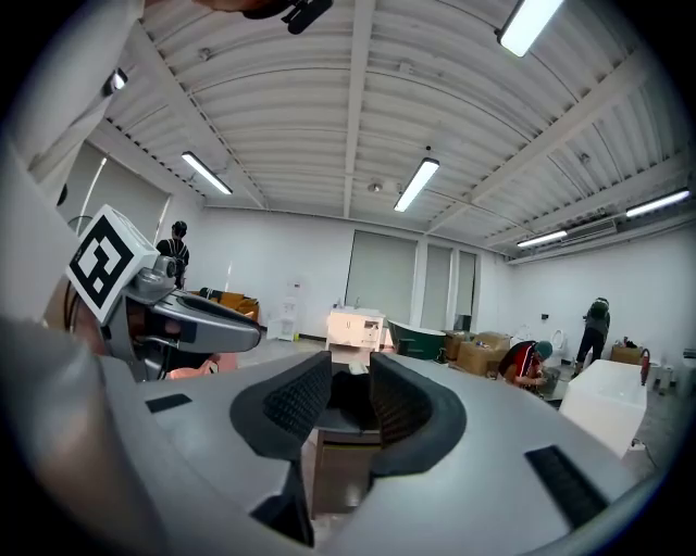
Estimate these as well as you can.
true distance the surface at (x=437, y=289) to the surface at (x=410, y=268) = 2.8 feet
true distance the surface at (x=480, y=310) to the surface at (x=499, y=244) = 5.9 feet
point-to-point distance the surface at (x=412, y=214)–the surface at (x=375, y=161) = 5.3 feet
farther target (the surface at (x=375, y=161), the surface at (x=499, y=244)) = the surface at (x=499, y=244)
